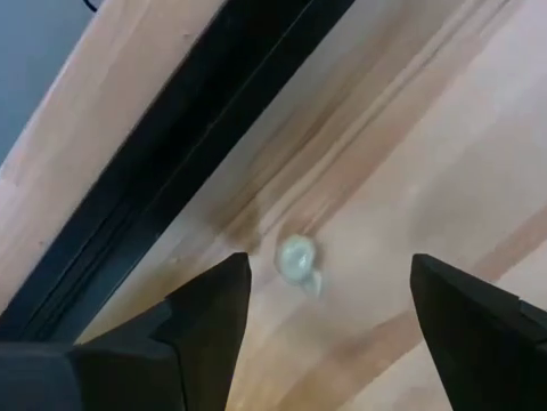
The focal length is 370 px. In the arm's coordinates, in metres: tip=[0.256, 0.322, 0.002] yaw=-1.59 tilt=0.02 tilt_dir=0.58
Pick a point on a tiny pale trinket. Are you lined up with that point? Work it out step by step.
Tiny pale trinket: at (298, 262)
Spot straight below the gripper: (334, 262)
Offset right in the image ≈ -0.011 m
Offset up in the image ≈ 0.001 m
Image right, in the arm's axes = (cos(yaw), sin(yaw)) = (cos(-1.59), sin(-1.59)) = (-0.019, -1.000)
Image up, in the arm's axes = (-sin(yaw), cos(yaw)) = (1.000, -0.019)
Move = offset right × image right + offset up × image up = -0.011 × (-0.019, -1.000) + 0.001 × (1.000, -0.019) = (0.001, 0.011) m
Goal = tip + move = (0.256, 0.322) + (0.001, 0.011) = (0.257, 0.333) m
Distance to move = √(0.001² + 0.011²) = 0.011 m
Lined up (within 0.02 m)? 0.011 < 0.02, so yes
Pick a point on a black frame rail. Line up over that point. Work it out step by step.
Black frame rail: at (198, 137)
Spot straight below the gripper: (334, 262)
Offset right in the image ≈ -0.036 m
Offset up in the image ≈ 0.040 m
Image right, in the arm's axes = (cos(yaw), sin(yaw)) = (cos(-1.59), sin(-1.59)) = (-0.019, -1.000)
Image up, in the arm's axes = (-sin(yaw), cos(yaw)) = (1.000, -0.019)
Move = offset right × image right + offset up × image up = -0.036 × (-0.019, -1.000) + 0.040 × (1.000, -0.019) = (0.041, 0.035) m
Goal = tip + move = (0.256, 0.322) + (0.041, 0.035) = (0.297, 0.357) m
Distance to move = √(0.041² + 0.035²) = 0.054 m
Already lined up (within 0.02 m)? 0.054 ≥ 0.02, so no
